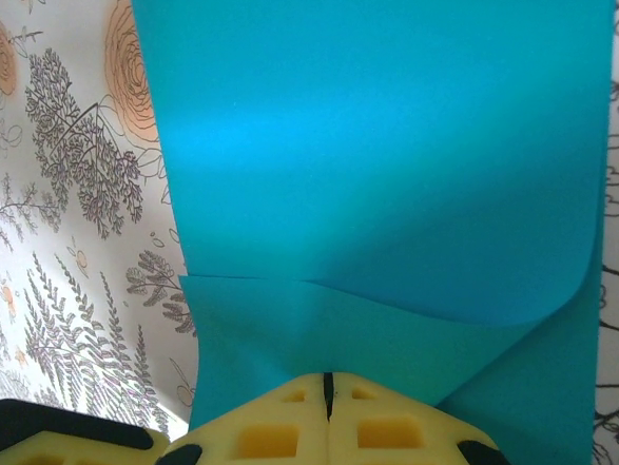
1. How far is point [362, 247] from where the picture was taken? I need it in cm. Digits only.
8.0
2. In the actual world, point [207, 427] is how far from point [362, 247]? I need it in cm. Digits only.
4.2
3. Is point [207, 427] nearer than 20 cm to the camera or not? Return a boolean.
true
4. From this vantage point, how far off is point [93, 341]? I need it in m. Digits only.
0.184
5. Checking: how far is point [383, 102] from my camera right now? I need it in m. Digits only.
0.071
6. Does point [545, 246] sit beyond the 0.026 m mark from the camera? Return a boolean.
true
